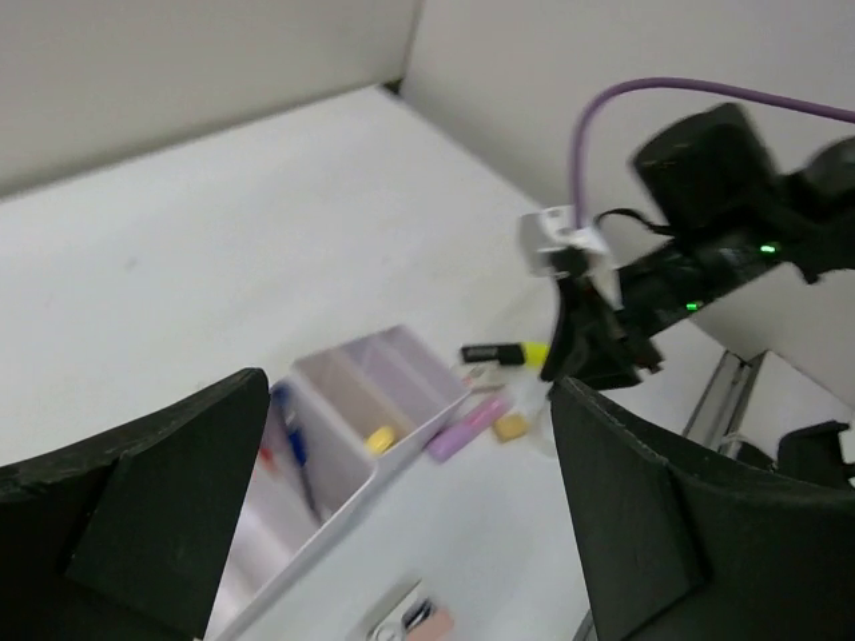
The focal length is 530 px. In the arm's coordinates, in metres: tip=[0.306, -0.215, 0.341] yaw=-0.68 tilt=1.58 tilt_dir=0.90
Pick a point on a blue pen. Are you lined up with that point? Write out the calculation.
Blue pen: at (295, 449)
Spot straight below the gripper: (293, 615)
Error right in the picture ≈ -0.022 m
Error up in the picture ≈ 0.093 m
Picture right, in the arm's axes = (cos(yaw), sin(yaw)) = (cos(-0.68), sin(-0.68)) = (0.778, -0.629)
Picture up, in the arm's axes = (-sin(yaw), cos(yaw)) = (0.629, 0.778)
Move = error right × picture right + error up × picture up = -0.022 × (0.778, -0.629) + 0.093 × (0.629, 0.778) = (0.041, 0.086) m
Goal = tip + move = (0.306, -0.215) + (0.041, 0.086) = (0.347, -0.129) m
Distance to move = √(0.041² + 0.086²) = 0.095 m
Lined up (within 0.02 m)? 0.095 ≥ 0.02, so no
